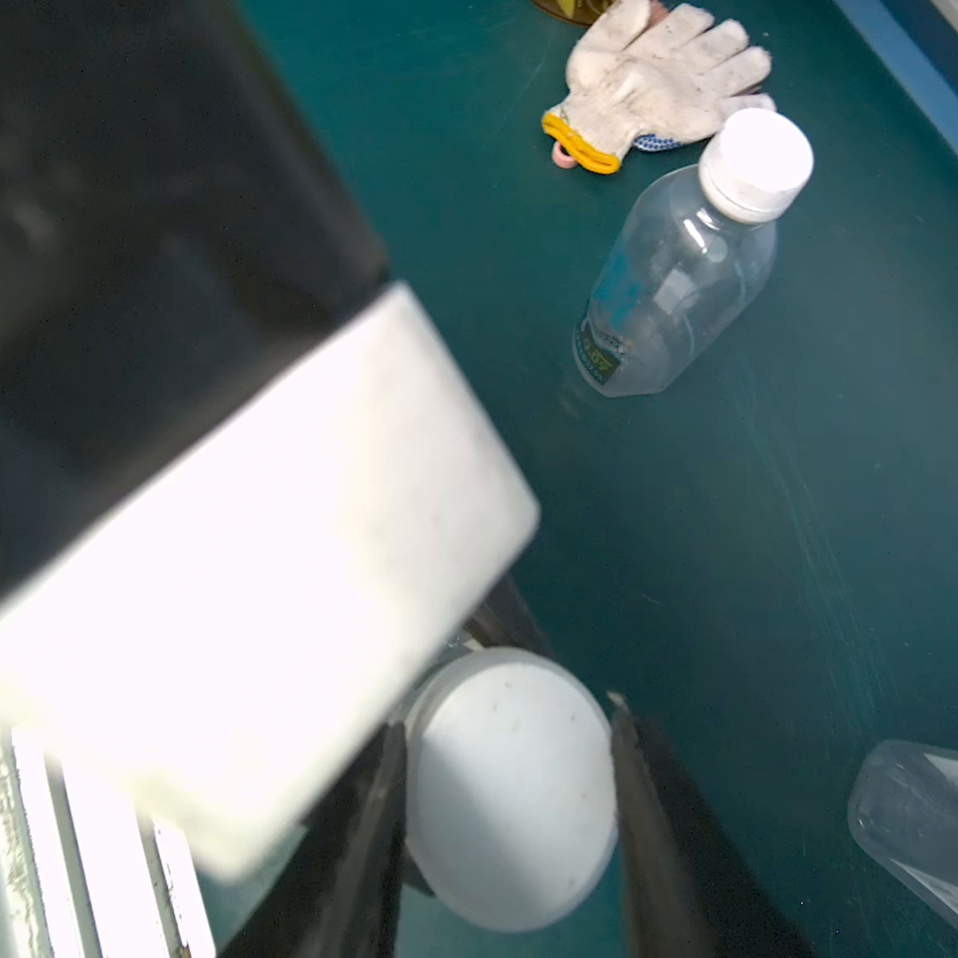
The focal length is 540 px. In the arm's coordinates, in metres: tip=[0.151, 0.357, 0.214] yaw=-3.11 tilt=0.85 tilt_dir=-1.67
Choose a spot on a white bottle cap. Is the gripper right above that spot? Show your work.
White bottle cap: pixel (504, 780)
Where the gripper would land: (495, 755)
Error right in the image ~ 0.001 m
Error up in the image ~ -0.003 m
Image right, in the arm's axes = (cos(yaw), sin(yaw)) = (cos(-3.11), sin(-3.11)) = (-1.000, -0.032)
Image up, in the arm's axes = (-sin(yaw), cos(yaw)) = (0.032, -1.000)
Move = error right * image right + error up * image up = 0.001 * (-1.000, -0.032) + (-0.003) * (0.032, -1.000) = (-0.001, 0.003) m
Goal = tip + move = (0.151, 0.357) + (-0.001, 0.003) = (0.150, 0.360) m
Length of the move = sqrt((-0.001)**2 + 0.003**2) = 0.003 m
Lined up (within 0.02 m)? 0.003 < 0.02, so yes
